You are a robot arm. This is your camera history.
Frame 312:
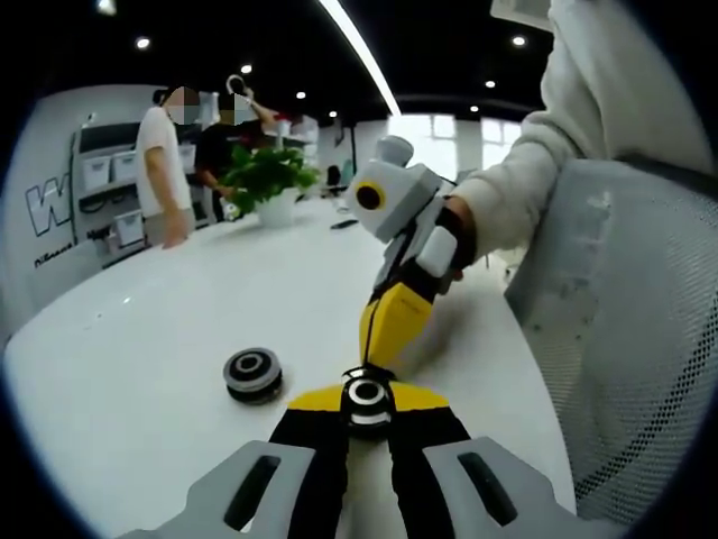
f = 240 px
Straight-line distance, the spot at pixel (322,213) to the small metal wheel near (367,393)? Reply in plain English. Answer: The distance from the spot at pixel (322,213) to the small metal wheel near (367,393) is 95.2 cm.
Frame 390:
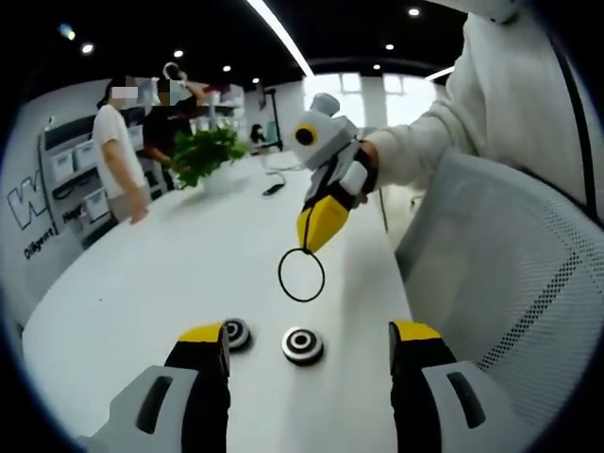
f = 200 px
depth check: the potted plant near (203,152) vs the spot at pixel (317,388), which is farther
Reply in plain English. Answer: For the potted plant near (203,152) versus the spot at pixel (317,388), the deeper object is the potted plant near (203,152).
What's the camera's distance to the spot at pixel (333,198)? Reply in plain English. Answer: The camera sees the spot at pixel (333,198) at a depth of 17.1 cm.
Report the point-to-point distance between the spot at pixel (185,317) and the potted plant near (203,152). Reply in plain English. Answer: The spot at pixel (185,317) and the potted plant near (203,152) are 62.8 cm apart.
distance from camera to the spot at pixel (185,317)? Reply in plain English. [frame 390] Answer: The distance between the lens and the spot at pixel (185,317) is 23.2 cm.
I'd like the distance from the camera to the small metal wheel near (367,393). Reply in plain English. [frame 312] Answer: The small metal wheel near (367,393) lies at roughly 12.3 cm from the camera.
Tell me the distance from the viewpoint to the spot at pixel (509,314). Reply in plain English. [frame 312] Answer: The distance between the lens and the spot at pixel (509,314) is 21.3 cm.
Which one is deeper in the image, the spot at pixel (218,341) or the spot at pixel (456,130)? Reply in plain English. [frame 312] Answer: For the spot at pixel (456,130) versus the spot at pixel (218,341), the deeper object is the spot at pixel (456,130).
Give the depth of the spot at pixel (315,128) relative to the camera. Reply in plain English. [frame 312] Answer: Seen from the camera, the spot at pixel (315,128) lies at a depth of 408.7 cm.
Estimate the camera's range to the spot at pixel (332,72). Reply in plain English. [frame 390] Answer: Measured from the camera, the spot at pixel (332,72) is 383.5 cm away.
